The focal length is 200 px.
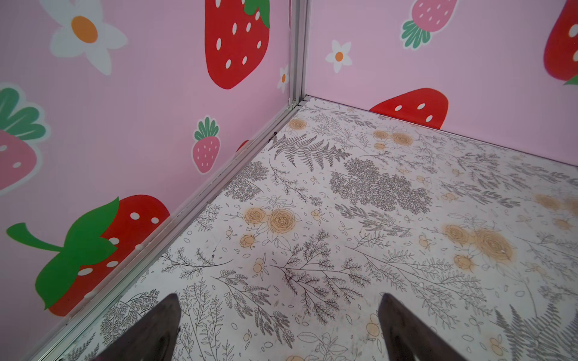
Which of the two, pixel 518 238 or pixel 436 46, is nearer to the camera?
pixel 518 238

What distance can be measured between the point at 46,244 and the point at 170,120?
0.184 m

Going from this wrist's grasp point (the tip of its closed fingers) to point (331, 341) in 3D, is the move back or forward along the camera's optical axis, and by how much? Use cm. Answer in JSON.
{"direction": "forward", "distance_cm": 10.9}

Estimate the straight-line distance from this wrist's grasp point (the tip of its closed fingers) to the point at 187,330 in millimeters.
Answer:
182

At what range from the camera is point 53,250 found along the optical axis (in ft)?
0.706

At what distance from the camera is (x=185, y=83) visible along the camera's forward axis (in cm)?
28.8

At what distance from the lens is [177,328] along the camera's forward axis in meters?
0.090

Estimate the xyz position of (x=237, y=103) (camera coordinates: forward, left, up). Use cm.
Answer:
(39.5, 8.8, 15.3)

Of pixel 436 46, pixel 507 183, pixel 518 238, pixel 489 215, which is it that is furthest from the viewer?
pixel 436 46

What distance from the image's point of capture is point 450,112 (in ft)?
1.358

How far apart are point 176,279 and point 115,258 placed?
0.339 ft

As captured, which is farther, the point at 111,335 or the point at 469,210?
the point at 469,210

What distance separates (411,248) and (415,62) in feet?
1.171

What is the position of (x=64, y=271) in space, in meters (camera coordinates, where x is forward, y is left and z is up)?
(0.230, 0.248, -0.090)

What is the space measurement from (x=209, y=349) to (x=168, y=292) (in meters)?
0.079

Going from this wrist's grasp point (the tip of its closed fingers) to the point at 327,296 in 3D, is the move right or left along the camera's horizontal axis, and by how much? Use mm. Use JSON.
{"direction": "right", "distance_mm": 51}

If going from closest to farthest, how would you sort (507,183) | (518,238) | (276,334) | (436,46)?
(276,334), (518,238), (507,183), (436,46)

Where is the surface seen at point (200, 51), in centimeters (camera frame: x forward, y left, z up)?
(29.3, 11.8, 18.3)

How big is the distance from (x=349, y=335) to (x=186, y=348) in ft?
0.543

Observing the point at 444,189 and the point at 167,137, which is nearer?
the point at 167,137

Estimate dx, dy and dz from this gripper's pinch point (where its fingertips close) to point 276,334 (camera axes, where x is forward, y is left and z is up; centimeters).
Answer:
(11.4, 0.6, -9.3)

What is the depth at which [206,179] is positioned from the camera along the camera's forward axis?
1.256ft

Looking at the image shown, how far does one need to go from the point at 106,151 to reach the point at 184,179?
115mm

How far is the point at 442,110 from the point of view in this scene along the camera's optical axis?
16.56 inches

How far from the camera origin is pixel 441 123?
0.432 meters

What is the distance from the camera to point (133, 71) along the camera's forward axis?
22.8 cm

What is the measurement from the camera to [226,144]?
40.7 cm
